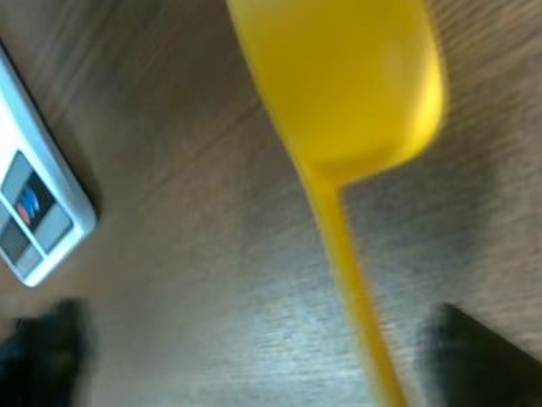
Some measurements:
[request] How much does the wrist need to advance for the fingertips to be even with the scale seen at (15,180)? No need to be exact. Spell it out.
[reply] one hundred seventy-eight millimetres
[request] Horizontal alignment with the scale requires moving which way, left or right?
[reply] left
